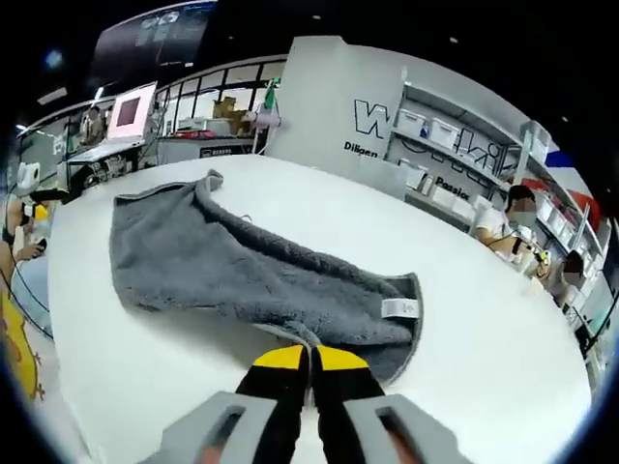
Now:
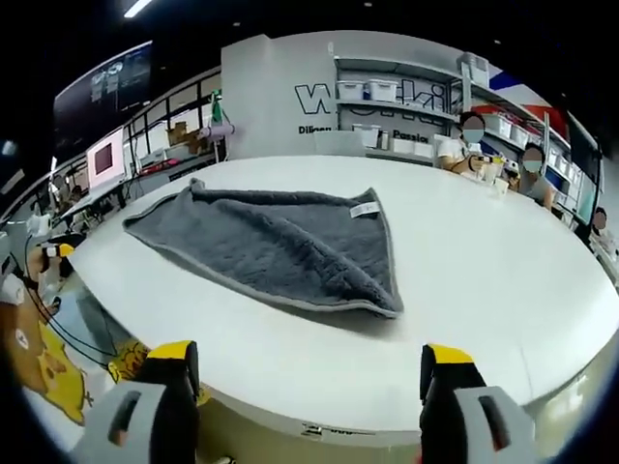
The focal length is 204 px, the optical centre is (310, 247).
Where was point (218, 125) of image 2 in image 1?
[266, 113]
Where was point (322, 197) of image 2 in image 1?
[354, 274]
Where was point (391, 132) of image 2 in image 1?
[435, 178]
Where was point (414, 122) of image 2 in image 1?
[461, 175]
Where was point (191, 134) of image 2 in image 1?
[237, 113]
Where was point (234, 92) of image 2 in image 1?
[293, 85]
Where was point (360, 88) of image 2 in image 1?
[420, 123]
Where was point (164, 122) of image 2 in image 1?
[217, 92]
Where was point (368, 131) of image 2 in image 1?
[413, 170]
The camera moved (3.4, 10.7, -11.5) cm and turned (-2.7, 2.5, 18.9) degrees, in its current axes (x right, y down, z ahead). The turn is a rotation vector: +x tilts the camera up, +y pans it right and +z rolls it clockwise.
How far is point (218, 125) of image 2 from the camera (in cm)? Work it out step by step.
Match in image 1: (266, 113)
Lens distortion: too large to triangulate
Depth ≈ 212.9 cm
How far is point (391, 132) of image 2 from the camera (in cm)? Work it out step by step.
Match in image 1: (435, 178)
Lens distortion: too large to triangulate
Depth ≈ 231.8 cm
